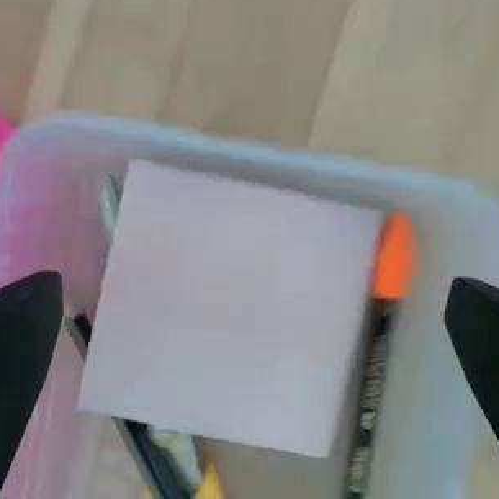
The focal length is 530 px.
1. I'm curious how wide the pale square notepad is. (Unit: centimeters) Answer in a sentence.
I'd say 7.6 cm.
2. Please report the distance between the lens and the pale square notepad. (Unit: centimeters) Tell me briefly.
15.6 cm from the camera.
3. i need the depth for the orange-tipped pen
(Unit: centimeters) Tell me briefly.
15.2 cm from the camera.
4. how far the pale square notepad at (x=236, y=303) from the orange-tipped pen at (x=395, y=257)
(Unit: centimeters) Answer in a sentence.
The distance is about 4.8 cm.
